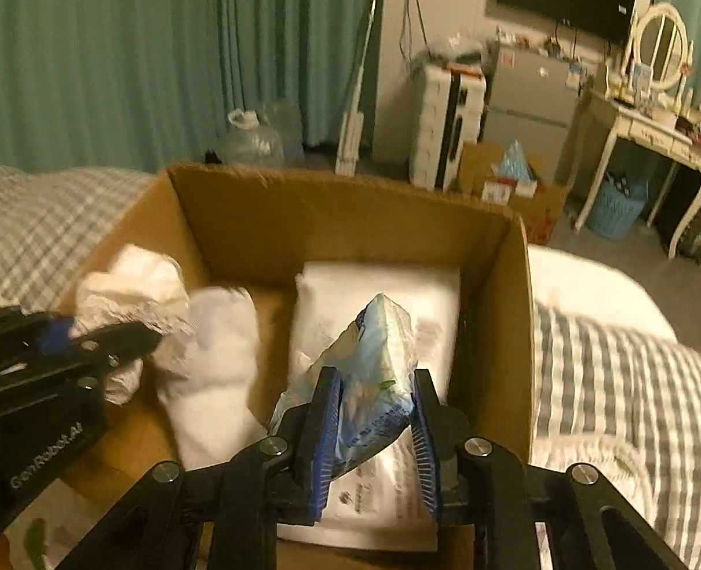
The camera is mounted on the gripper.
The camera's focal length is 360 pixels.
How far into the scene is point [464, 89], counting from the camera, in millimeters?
1245 mm
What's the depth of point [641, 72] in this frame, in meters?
1.106 m
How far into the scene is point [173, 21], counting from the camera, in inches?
45.6 in
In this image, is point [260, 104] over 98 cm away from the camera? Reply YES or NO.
YES
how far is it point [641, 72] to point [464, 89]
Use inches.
41.4 in
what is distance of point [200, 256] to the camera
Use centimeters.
25.4 cm
